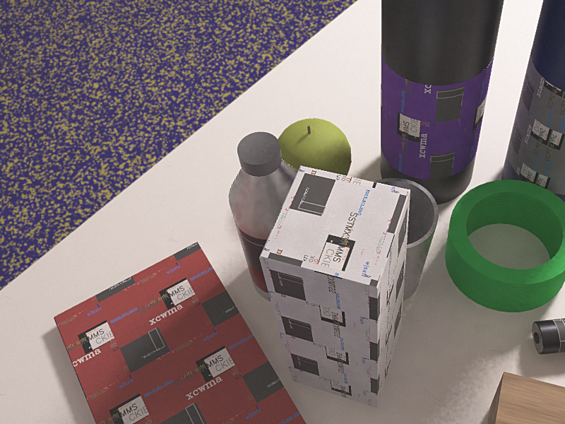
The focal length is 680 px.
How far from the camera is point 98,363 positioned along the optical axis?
1.870 feet

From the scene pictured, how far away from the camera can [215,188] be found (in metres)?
0.681

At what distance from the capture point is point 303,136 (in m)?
0.617

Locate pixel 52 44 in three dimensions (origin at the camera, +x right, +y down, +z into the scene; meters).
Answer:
(-0.751, -0.548, 2.237)

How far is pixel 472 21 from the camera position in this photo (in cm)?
46.9

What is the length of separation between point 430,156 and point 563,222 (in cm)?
12.0

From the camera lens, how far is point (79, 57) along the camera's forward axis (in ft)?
7.163

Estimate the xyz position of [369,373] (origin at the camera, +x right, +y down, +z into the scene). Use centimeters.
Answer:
(6.2, 11.4, 48.3)

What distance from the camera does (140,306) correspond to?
1.959 ft

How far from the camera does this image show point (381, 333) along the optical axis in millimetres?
444

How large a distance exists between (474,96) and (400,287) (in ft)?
0.538

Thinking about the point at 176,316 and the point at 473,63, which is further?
the point at 176,316

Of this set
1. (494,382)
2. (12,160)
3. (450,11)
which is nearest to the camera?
(450,11)

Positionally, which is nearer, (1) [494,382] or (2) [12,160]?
(1) [494,382]

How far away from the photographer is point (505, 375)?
467mm

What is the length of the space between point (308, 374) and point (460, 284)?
0.504 feet

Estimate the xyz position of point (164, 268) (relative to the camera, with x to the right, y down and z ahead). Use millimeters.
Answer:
(-106, 51, 617)

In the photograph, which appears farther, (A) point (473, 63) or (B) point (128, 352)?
(B) point (128, 352)

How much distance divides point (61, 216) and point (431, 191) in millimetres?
1396

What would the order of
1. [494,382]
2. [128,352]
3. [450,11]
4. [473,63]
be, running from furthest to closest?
[128,352], [494,382], [473,63], [450,11]

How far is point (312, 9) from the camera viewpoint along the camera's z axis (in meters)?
2.190

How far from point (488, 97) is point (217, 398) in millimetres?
411

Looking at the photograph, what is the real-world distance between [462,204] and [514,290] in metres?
0.084
